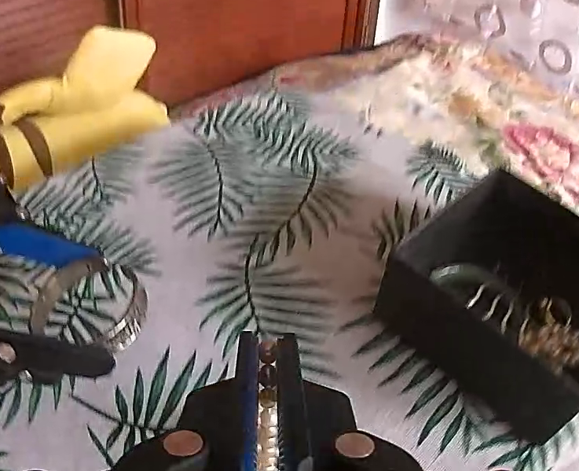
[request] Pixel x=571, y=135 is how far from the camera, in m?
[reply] 1.073 meters
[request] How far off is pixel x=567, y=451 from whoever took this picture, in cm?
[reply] 21.4 centimeters
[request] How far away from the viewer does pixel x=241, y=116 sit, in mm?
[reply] 445 millimeters
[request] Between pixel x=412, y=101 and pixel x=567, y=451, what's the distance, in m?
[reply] 0.938 meters
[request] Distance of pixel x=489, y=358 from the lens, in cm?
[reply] 21.8 centimeters
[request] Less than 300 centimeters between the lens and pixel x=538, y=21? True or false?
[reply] true
